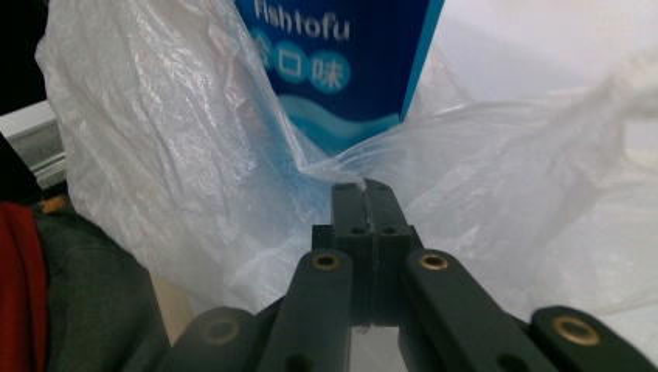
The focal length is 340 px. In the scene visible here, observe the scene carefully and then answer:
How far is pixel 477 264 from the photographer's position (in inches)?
7.07

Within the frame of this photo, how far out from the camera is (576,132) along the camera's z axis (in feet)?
0.704

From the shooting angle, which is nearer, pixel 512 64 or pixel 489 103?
pixel 489 103

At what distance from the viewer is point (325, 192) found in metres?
0.163

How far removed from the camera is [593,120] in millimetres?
220

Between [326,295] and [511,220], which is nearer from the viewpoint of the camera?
[326,295]

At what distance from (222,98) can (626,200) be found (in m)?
0.226

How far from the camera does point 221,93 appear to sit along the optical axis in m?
0.167

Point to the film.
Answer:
[342,166]

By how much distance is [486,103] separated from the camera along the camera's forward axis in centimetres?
23.0

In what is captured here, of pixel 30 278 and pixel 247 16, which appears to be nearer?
pixel 247 16

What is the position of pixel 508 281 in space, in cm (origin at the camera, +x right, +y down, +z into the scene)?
(9.3, 5.0, 17.5)

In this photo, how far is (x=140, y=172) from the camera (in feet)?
0.565

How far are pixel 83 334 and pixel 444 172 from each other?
27.0cm

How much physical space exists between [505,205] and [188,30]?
7.63 inches

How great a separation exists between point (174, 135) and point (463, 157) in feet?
0.537

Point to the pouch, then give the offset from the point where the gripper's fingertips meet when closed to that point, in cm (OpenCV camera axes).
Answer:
[349,62], offset (-0.2, -4.6, -0.4)

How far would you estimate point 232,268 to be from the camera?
0.165 metres

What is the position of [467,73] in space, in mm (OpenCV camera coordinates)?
(110, -89, 265)
